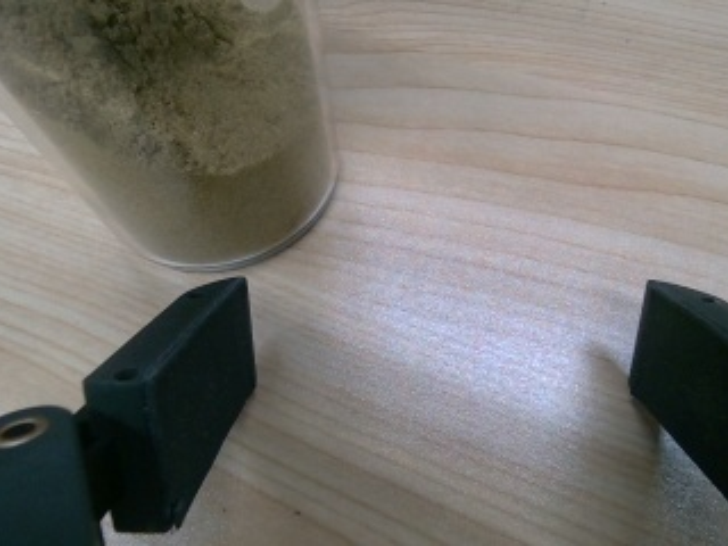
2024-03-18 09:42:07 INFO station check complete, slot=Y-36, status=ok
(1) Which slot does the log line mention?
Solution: The log line mentions slot Y-36.
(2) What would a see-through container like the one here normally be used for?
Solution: It is normally used for storing things while letting you see what's inside.
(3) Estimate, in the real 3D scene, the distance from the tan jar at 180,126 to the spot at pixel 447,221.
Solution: 8.8 centimetres
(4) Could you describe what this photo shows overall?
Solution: A clear container of greenish-brown powder stands on a pale surface with a wood-grain pattern. Two dark gripper jaws reach in from the lower left and the right, with a shiny patch of reflected light on the surface between them.
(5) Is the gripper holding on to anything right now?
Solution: No, its jaws are open with nothing between them.
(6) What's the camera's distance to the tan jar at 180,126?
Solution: 11.3 centimetres
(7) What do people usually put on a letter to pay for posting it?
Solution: A postage stamp
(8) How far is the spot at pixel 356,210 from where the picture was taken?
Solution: 17.0 centimetres
